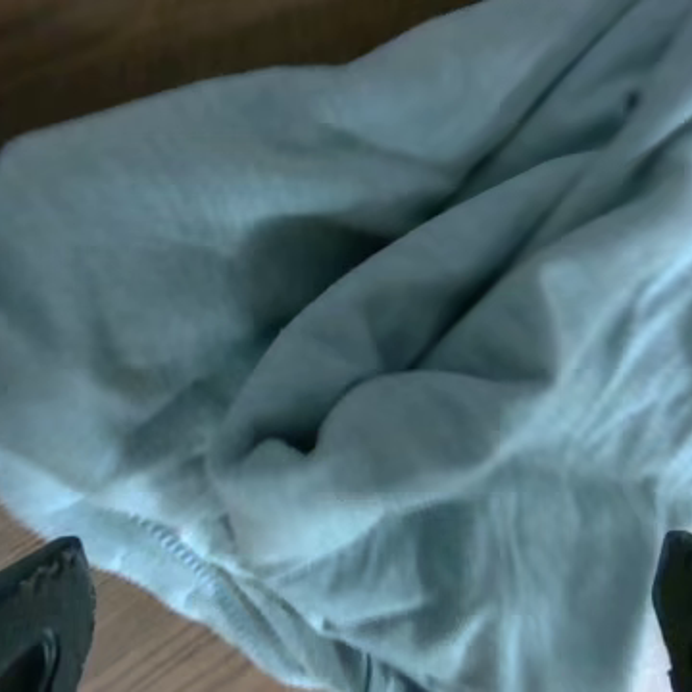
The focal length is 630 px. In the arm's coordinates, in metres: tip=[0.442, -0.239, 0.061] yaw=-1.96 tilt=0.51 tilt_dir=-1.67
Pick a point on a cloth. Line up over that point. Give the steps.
Cloth: pixel (358, 333)
Going straight down, the gripper lands at: (346, 535)
Gap right in the picture ≈ 0.008 m
Gap up in the picture ≈ 0.029 m
Picture right, in the arm's axes = (cos(yaw), sin(yaw)) = (cos(-1.96), sin(-1.96)) = (-0.379, -0.925)
Picture up, in the arm's axes = (-sin(yaw), cos(yaw)) = (0.925, -0.379)
Move = gap right · picture right + gap up · picture up = 0.008 · (-0.379, -0.925) + 0.029 · (0.925, -0.379) = (0.024, -0.018) m
Target = tip + move = (0.442, -0.239) + (0.024, -0.018) = (0.466, -0.257) m
Length of the move = √(0.024² + (-0.018)²) = 0.030 m
Lined up to begin with (within 0.02 m)? 0.030 ≥ 0.02, so no
